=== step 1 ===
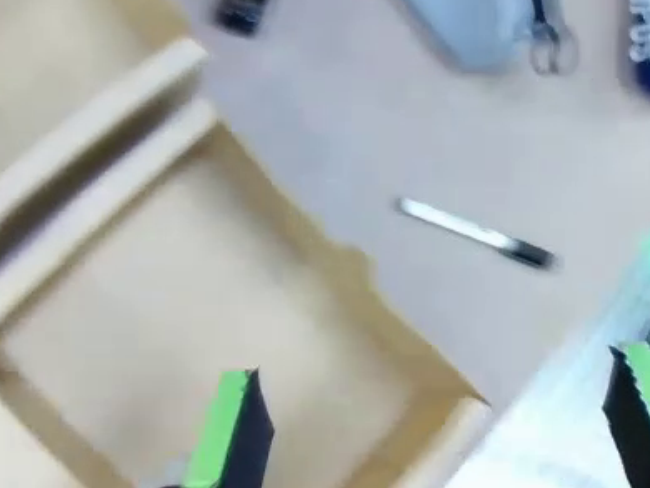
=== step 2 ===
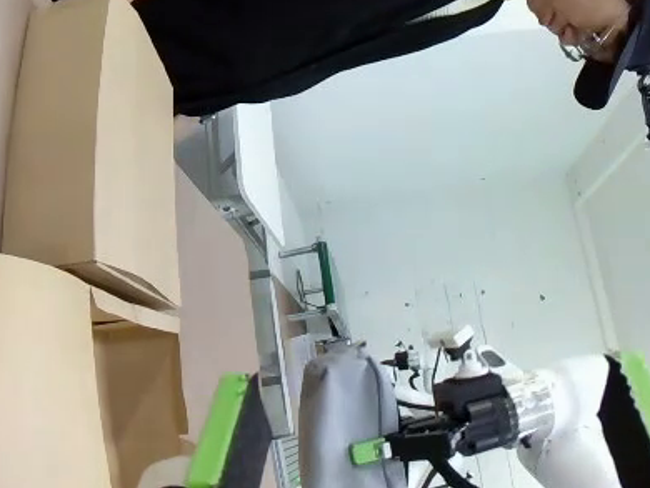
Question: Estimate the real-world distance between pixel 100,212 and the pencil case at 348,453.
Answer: Looks like 34.3 centimetres.

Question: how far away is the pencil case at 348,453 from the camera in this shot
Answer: 58.5 centimetres.

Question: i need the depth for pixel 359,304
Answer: Looks like 389.8 centimetres.

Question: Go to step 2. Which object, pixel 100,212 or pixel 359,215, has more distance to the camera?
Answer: Pixel 359,215.

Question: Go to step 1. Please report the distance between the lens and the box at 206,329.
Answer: 38.2 centimetres from the camera.

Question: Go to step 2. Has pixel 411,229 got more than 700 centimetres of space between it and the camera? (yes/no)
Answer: No.

